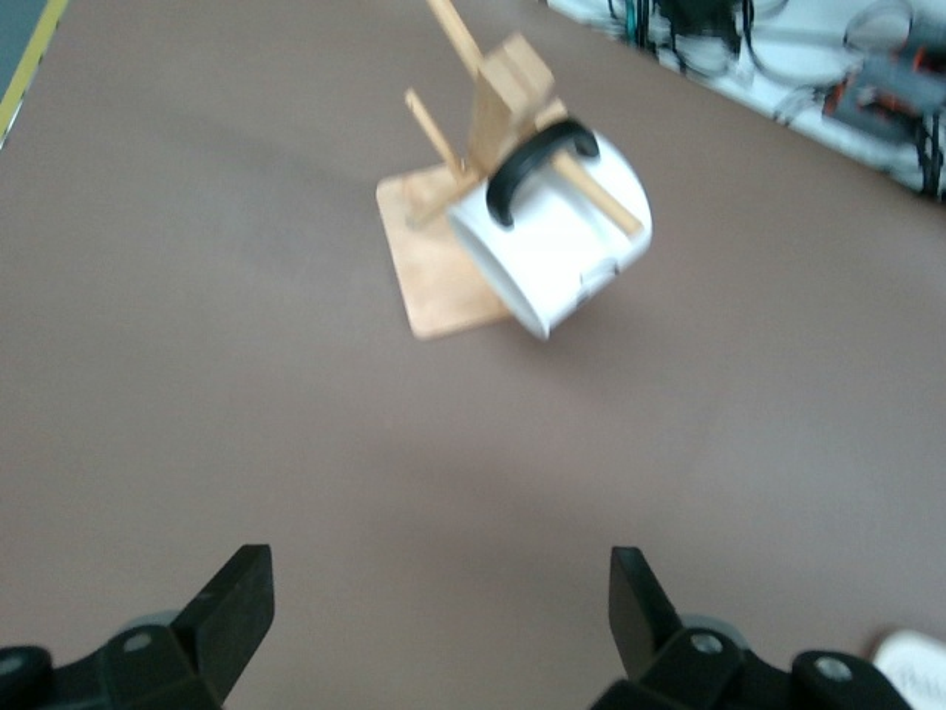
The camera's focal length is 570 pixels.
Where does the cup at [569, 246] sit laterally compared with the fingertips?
5.9 cm right

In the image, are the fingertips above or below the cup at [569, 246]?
below

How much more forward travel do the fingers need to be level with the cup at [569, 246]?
approx. 14.8 cm

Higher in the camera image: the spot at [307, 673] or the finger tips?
the finger tips

